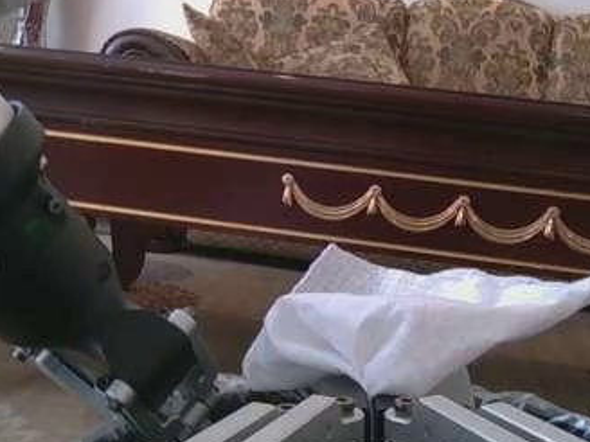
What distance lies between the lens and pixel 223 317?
159.0cm

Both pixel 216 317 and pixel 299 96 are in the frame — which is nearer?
pixel 299 96

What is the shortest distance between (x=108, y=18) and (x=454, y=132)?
2574mm

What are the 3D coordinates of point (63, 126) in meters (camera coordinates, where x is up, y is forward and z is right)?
(0.124, 0.943, -0.303)

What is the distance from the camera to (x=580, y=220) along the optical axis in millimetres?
836

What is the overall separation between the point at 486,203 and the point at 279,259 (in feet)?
4.341

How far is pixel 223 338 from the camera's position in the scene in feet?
4.736

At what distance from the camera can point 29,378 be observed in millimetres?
1141

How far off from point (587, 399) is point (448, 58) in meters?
1.554

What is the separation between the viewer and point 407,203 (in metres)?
0.874

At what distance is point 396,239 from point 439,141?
0.135 meters

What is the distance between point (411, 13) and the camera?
260.2cm

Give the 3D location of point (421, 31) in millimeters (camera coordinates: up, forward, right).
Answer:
(697, 2571, 467)

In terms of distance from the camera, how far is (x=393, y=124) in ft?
2.800

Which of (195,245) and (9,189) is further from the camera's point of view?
(195,245)

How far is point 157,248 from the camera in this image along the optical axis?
2179 mm

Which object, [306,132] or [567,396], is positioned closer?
[306,132]
